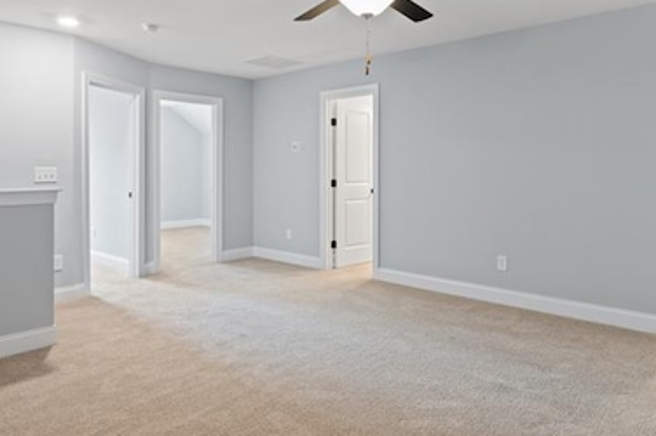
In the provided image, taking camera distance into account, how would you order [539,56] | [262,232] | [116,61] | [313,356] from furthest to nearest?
1. [262,232]
2. [116,61]
3. [539,56]
4. [313,356]

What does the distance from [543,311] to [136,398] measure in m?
3.22

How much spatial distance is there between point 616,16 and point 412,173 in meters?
2.30

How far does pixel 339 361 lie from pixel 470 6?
270cm

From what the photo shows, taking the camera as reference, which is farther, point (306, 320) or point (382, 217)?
point (382, 217)

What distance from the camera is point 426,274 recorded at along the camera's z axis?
5.28 m

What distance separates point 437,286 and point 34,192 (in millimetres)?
3547

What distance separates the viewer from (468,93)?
480 cm

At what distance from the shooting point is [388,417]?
267 cm

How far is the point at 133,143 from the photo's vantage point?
229 inches

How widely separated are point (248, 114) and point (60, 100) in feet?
8.63

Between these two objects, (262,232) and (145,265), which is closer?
(145,265)

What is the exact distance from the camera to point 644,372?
3.15 m

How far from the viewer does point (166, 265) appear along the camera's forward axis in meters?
6.54

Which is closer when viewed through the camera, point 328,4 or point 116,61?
point 328,4

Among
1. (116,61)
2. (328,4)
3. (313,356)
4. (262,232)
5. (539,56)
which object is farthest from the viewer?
(262,232)

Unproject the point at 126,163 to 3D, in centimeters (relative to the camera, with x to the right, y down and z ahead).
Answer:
(-233, -66, 613)

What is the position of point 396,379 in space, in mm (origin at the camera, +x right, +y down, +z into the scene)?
(409, 925, 3127)

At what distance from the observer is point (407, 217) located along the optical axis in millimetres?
5391

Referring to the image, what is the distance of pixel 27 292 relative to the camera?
3.63 metres

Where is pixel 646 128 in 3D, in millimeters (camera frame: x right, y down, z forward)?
(2393, -679, 3757)

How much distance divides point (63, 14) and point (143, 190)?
222cm

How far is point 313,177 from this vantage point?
638 cm
